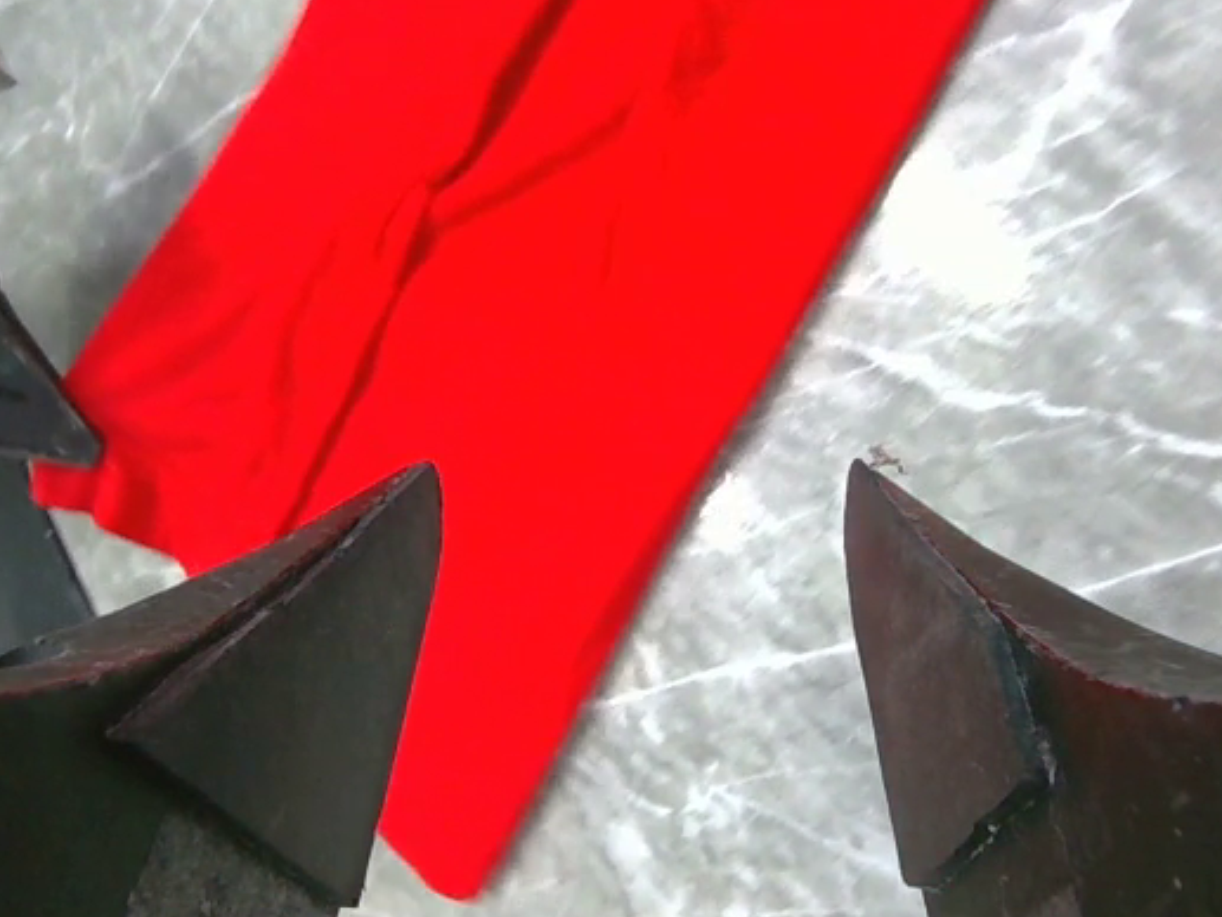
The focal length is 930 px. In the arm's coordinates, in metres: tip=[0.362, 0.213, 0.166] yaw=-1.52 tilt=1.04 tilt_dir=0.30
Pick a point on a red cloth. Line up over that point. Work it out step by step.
Red cloth: at (601, 83)
Where the gripper would land: (853, 484)
Error right in the image ≈ -0.085 m
Error up in the image ≈ 0.141 m
Image right, in the arm's axes = (cos(yaw), sin(yaw)) = (cos(-1.52), sin(-1.52)) = (0.051, -0.999)
Image up, in the arm's axes = (-sin(yaw), cos(yaw)) = (0.999, 0.051)
Move = error right × image right + error up × image up = -0.085 × (0.051, -0.999) + 0.141 × (0.999, 0.051) = (0.137, 0.092) m
Target = tip + move = (0.362, 0.213) + (0.137, 0.092) = (0.499, 0.305) m
Length of the move = √(0.137² + 0.092²) = 0.165 m
Lined up before the move (within 0.02 m)? 0.165 ≥ 0.02, so no
